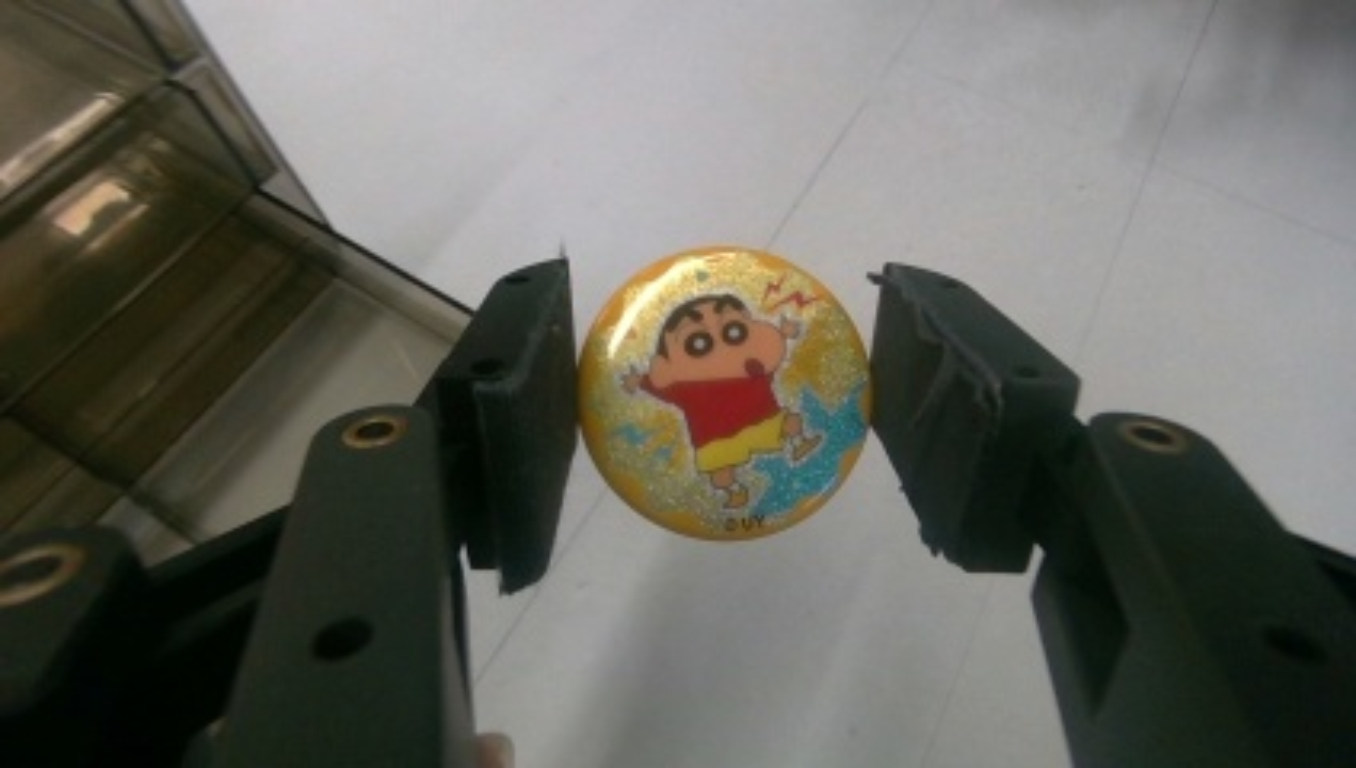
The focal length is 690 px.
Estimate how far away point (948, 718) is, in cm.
15.1
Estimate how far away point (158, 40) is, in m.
0.128
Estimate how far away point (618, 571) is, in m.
0.163
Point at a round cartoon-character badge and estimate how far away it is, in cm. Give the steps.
Position in the image: (721, 360)
Endpoints: (724, 248), (724, 539)
Apparent span = 539 - 248 = 291 px
True span: about 4.1 cm
Depth = focal length * true span / apparent span = 690 * 4.1 / 291 = 9.7 cm
